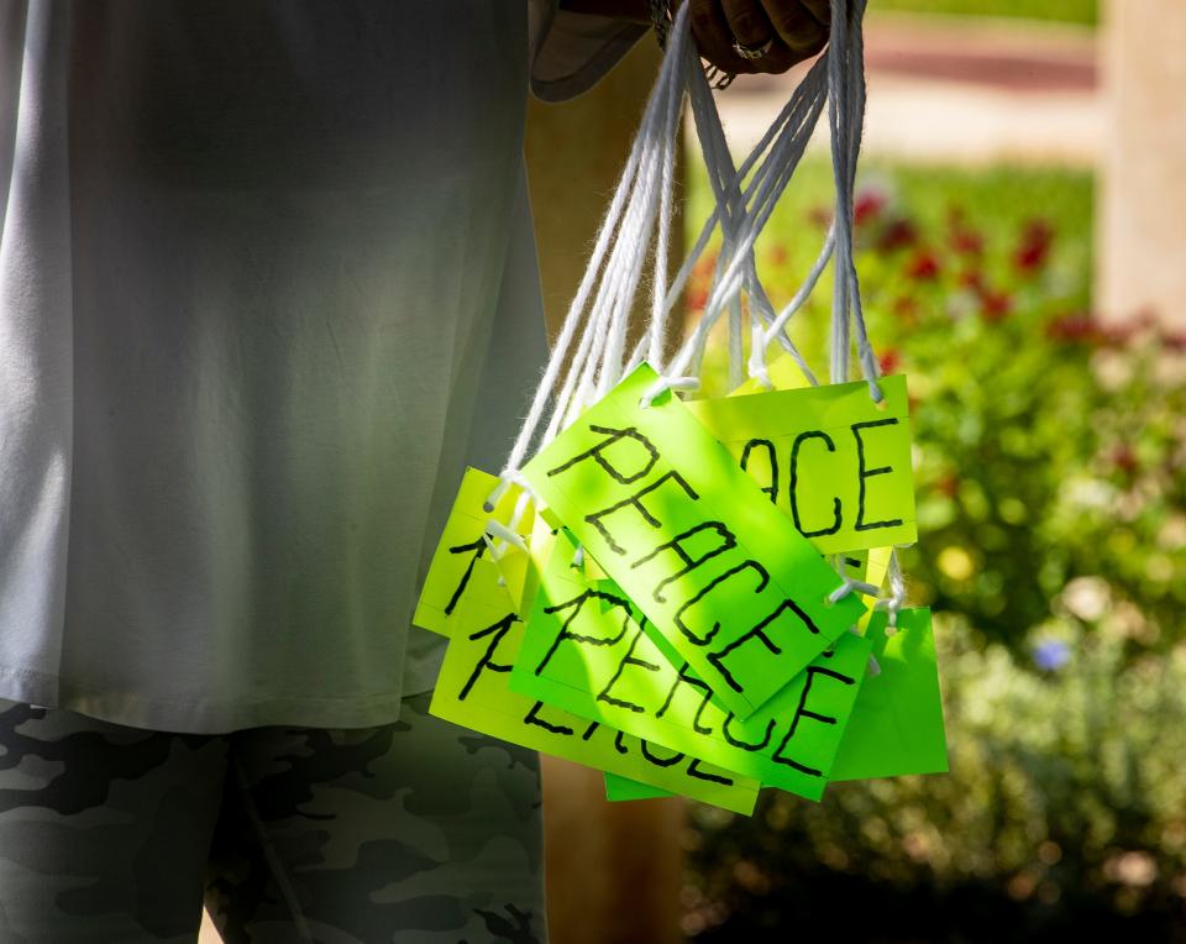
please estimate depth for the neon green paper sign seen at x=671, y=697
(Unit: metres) 1.43 m
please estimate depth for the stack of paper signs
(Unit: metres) 1.41 m
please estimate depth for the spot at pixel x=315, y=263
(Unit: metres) 1.53 m
